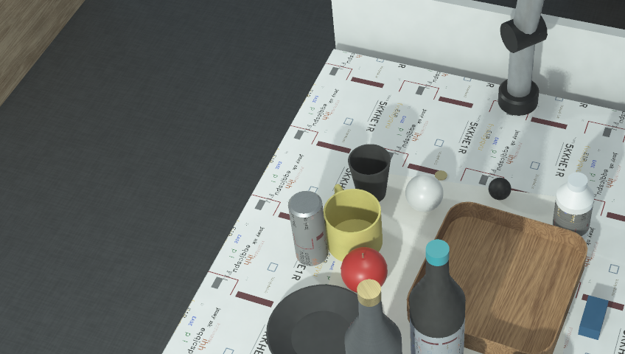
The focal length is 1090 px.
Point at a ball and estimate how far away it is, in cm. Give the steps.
Position in the image: (424, 192)
Edge pixels: (405, 193), (443, 193)
Size in pixels = 443 - 405 = 38 px
True size ≈ 6.1 cm
Depth = focal length × true size / size in pixels = 1090 × 6.1 / 38 = 175.0 cm
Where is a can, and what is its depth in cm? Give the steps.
Position in the image: (308, 228)
Edge pixels: (291, 230), (324, 226)
Size in pixels = √((324 - 291)² + (230 - 226)²) = 33 px
True size ≈ 5.2 cm
Depth = focal length × true size / size in pixels = 1090 × 5.2 / 33 = 171.8 cm
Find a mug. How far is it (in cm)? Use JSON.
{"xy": [352, 218], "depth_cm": 180.5}
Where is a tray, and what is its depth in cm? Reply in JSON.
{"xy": [511, 277], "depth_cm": 170.5}
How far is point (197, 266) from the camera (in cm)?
261.1
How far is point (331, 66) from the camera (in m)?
2.06
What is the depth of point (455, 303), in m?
1.44
